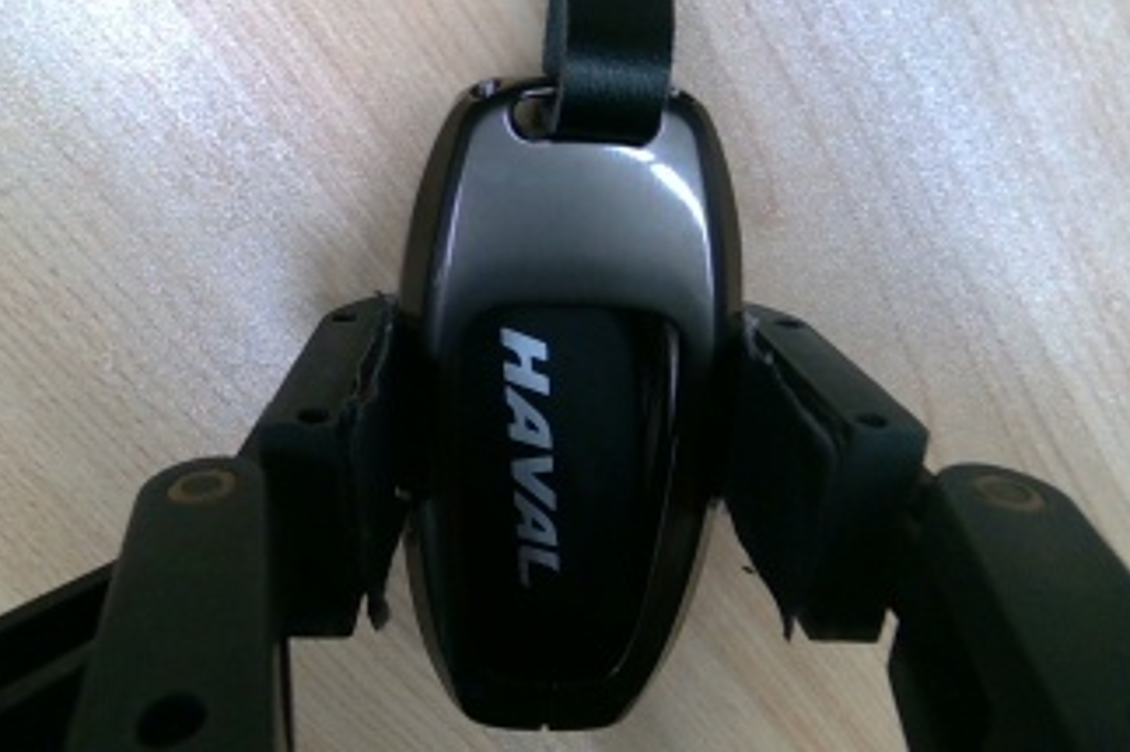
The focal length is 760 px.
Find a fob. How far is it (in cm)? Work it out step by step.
Position in the image: (571, 288)
Endpoints: (407, 403), (718, 403)
Size in the image = 718 - 407 = 311 px
Actual size ~ 3.5 cm
Distance = focal length * actual size / size in the image = 760 * 3.5 / 311 = 8.6 cm
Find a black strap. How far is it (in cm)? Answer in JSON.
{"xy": [606, 43], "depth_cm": 7.2}
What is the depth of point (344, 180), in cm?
10.2
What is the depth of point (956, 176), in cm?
10.4
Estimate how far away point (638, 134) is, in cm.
7.5
